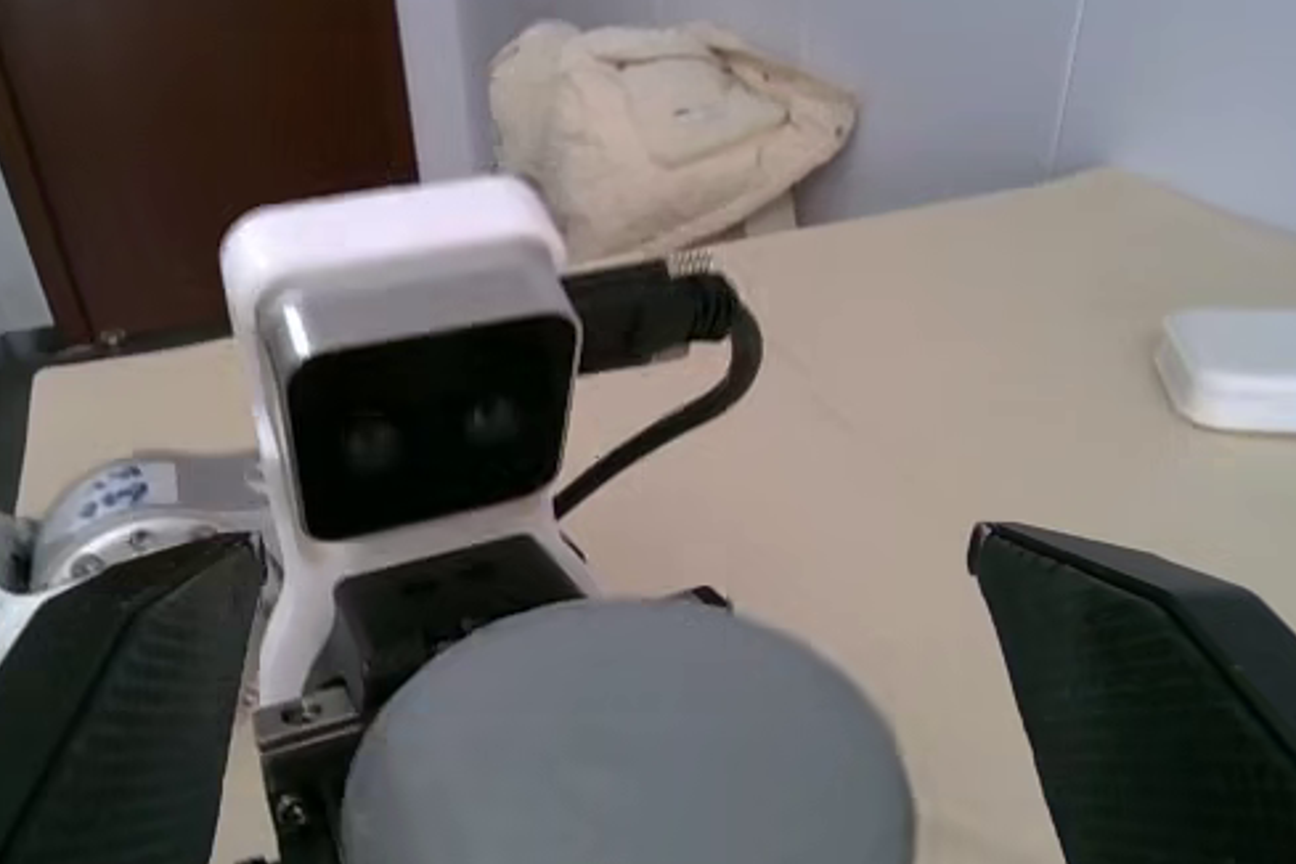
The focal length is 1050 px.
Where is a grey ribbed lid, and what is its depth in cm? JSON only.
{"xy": [594, 764], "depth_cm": 7.8}
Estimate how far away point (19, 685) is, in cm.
6.7
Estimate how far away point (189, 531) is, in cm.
21.3
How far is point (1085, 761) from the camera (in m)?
0.083
